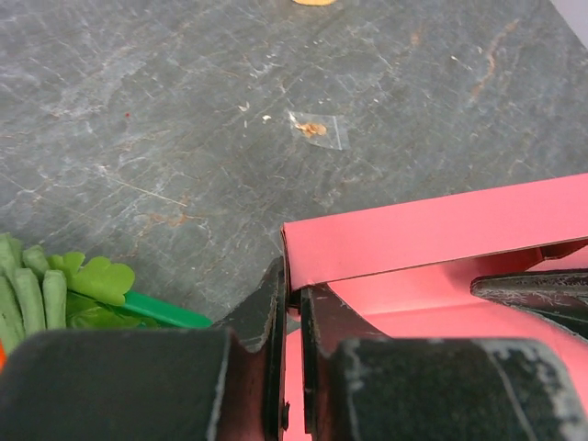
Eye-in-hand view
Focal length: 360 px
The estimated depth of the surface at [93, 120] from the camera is 13 in.
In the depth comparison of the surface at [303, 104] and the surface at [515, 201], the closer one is the surface at [515, 201].
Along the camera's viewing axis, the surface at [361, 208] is 14 in out.
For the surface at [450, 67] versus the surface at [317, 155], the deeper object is the surface at [450, 67].
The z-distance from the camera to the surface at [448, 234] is 4 in.
